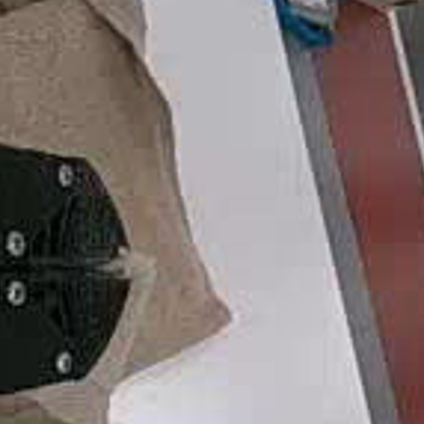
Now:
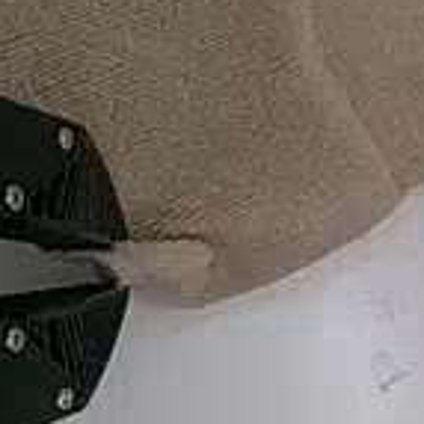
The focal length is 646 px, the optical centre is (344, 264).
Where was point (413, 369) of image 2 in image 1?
out of view
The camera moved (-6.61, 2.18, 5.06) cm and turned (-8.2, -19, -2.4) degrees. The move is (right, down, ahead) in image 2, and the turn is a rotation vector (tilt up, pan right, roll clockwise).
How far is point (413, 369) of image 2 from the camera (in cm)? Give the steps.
Match in image 1: out of view, so can't triangulate
Estimated depth ≈ 29.4 cm
